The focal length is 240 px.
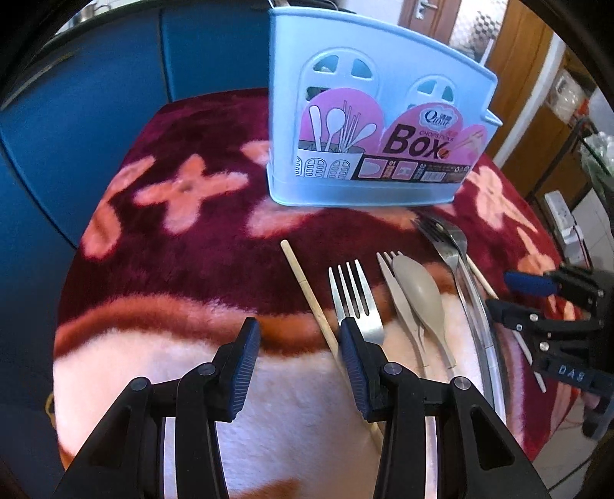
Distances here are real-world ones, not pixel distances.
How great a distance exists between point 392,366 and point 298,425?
0.192 feet

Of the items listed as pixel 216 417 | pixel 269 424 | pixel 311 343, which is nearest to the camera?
pixel 216 417

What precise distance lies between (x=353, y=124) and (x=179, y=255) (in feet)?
0.445

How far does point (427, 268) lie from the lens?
0.149m

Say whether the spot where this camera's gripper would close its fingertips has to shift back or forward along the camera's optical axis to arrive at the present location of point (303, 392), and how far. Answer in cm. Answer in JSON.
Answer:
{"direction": "back", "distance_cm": 2.5}

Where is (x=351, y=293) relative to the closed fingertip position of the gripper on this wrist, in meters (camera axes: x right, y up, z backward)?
(0.029, 0.017, -0.005)

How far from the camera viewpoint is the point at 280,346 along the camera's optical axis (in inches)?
4.60

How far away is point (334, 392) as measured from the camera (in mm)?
107

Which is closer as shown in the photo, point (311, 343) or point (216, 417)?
point (216, 417)

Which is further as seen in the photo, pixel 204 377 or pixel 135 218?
pixel 135 218

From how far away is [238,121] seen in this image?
0.802 feet

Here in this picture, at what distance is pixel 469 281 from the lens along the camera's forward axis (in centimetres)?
14.3

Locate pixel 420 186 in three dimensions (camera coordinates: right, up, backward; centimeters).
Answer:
(10.0, 6.5, -17.6)

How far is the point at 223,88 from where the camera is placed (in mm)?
527

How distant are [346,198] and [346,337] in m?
0.113

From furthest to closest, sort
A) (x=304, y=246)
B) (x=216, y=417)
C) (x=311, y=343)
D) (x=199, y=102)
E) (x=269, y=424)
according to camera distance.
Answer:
(x=199, y=102) > (x=304, y=246) > (x=311, y=343) > (x=269, y=424) > (x=216, y=417)

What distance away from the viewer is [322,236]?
15.9 centimetres

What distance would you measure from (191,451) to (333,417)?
7.9cm

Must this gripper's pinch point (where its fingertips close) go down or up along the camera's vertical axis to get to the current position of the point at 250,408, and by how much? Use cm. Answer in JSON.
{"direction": "down", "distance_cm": 3.6}

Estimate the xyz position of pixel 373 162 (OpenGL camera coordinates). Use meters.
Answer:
(0.049, 0.069, -0.149)

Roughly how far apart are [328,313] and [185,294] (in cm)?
8.3

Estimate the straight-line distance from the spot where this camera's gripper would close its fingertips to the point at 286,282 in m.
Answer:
0.026

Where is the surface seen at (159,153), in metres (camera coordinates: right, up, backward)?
(-0.155, 0.119, -0.205)

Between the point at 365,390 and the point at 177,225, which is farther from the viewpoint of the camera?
the point at 177,225

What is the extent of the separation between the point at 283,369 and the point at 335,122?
13.9cm

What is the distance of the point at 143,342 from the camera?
4.13 inches

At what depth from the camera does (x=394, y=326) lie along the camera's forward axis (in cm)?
12.8
